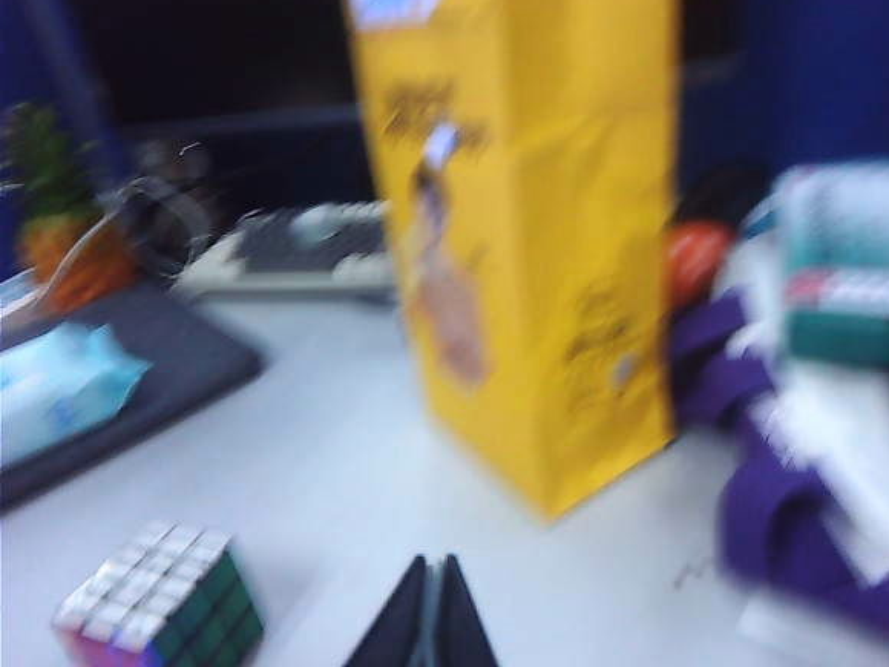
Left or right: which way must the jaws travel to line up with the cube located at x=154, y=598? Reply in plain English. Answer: For the cube located at x=154, y=598, it's left.
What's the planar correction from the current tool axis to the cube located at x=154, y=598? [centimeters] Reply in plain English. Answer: Go 14.8 cm left and 19.7 cm down.
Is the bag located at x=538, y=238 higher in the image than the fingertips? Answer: Yes.
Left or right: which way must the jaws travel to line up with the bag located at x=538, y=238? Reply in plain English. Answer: For the bag located at x=538, y=238, it's right.
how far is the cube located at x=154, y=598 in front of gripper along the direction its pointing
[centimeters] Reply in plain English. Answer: Roughly 13.1 cm ahead of the tips.
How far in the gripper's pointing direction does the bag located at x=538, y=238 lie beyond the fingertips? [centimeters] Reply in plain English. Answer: Approx. 23.1 cm.
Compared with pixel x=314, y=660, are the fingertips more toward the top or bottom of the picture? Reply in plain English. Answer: The fingertips are closer to the top edge than pixel x=314, y=660.
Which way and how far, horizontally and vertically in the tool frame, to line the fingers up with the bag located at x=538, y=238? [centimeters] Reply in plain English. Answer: The gripper should go 2.3 cm right and 6.5 cm down.
